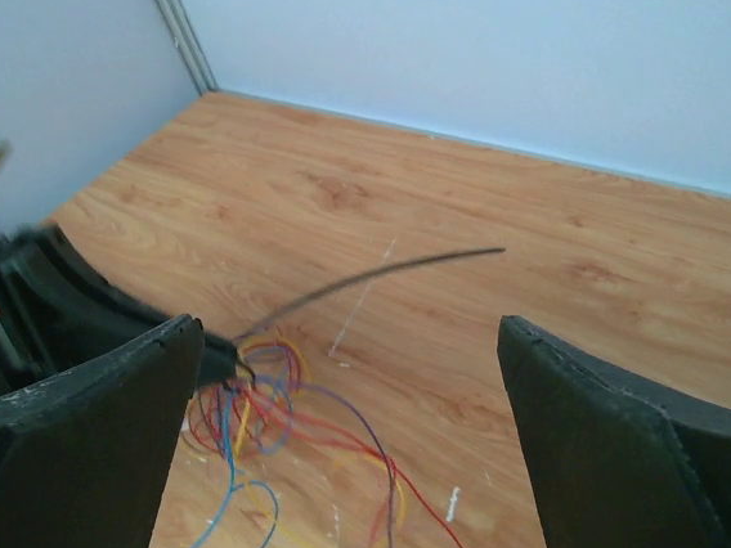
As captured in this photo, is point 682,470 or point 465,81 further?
point 465,81

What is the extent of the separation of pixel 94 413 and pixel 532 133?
625 mm

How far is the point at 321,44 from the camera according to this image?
28.31 inches

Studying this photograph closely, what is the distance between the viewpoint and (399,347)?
0.48 meters

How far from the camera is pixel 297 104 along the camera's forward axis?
83.8 centimetres

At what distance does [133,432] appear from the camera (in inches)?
4.11

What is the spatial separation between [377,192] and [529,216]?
18.8 cm

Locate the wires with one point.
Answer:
(267, 405)

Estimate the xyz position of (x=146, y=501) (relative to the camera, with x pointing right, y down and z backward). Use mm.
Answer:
(-49, 51, -112)

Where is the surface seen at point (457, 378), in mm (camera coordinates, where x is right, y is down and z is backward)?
(81, 93, -448)

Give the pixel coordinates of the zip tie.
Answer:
(368, 278)

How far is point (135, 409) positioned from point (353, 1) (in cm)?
65.2

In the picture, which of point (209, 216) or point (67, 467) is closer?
point (67, 467)

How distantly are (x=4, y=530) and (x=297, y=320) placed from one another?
0.46 metres

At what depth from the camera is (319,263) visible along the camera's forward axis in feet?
1.89

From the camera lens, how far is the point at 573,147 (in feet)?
1.99

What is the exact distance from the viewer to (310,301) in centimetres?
54.0

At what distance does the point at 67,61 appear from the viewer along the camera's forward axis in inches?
29.53

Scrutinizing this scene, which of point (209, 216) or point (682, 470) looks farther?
point (209, 216)
